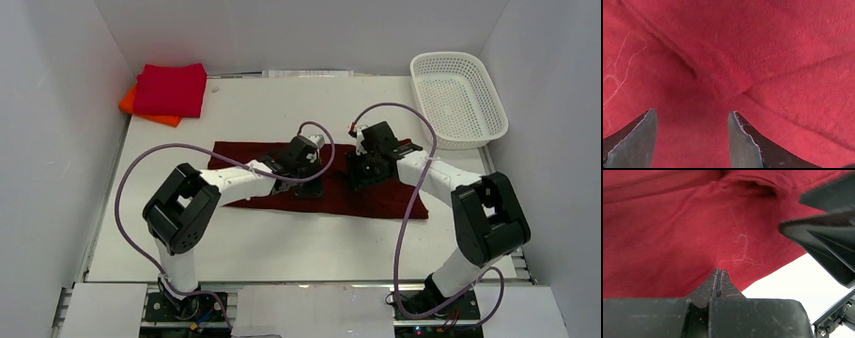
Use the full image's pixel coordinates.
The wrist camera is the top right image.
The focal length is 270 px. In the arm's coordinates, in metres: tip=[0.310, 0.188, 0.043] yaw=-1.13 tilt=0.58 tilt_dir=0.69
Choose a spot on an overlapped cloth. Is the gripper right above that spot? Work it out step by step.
Overlapped cloth: pixel (792, 9)
Going straight down, the gripper lands at: (697, 105)
Error right in the image ≈ 0.051 m
Error up in the image ≈ 0.058 m
Image right, in the arm's axes = (cos(yaw), sin(yaw)) = (cos(-1.13), sin(-1.13)) = (0.427, -0.904)
Image up, in the arm's axes = (-sin(yaw), cos(yaw)) = (0.904, 0.427)
Move = error right × image right + error up × image up = 0.051 × (0.427, -0.904) + 0.058 × (0.904, 0.427) = (0.074, -0.021) m
Target = tip + move = (0.310, 0.188) + (0.074, -0.021) = (0.384, 0.167) m
Distance to move = √(0.074² + (-0.021)²) = 0.077 m
Lined up (within 0.02 m)? 0.077 ≥ 0.02, so no
